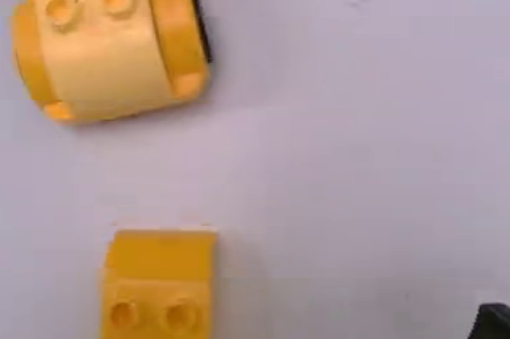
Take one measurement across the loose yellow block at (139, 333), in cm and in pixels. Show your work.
Physical size ≈ 3.2 cm
Opposite edges: (99, 332), (212, 336)
Size in the image = √((212 - 99)² + (336 - 332)²) = 113 px
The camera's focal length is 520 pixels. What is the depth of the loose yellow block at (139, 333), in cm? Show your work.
Depth = focal length · physical size / size in the image = 520 · 3.2 / 113 = 14.7 cm
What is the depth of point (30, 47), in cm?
14.7
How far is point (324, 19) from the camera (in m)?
0.18
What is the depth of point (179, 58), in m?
0.15
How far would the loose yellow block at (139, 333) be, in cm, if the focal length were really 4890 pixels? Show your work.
Depth = focal length · physical size / size in the image = 4890 · 3.2 / 113 = 138.5 cm
